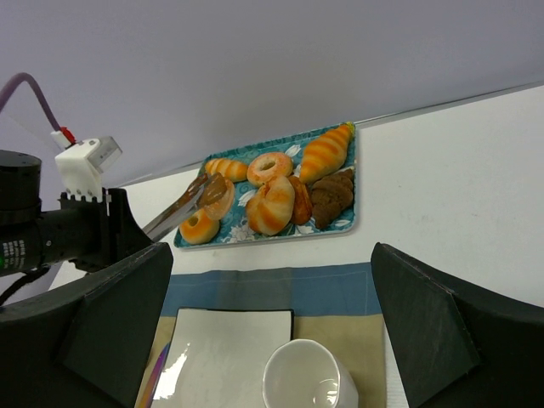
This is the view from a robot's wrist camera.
lens-to-point at (65, 230) distance (cm) = 34.1
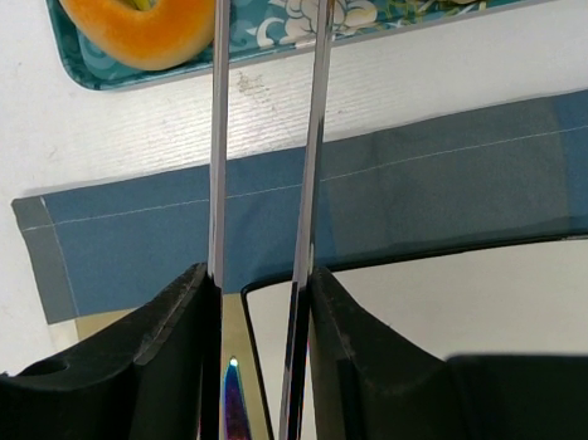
lens-to-point at (419, 272) distance (cm) = 28.7
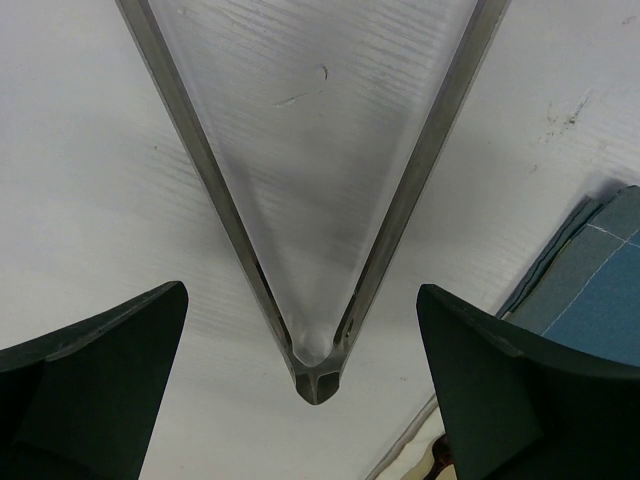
lens-to-point at (109, 232) distance (cm) = 17.4
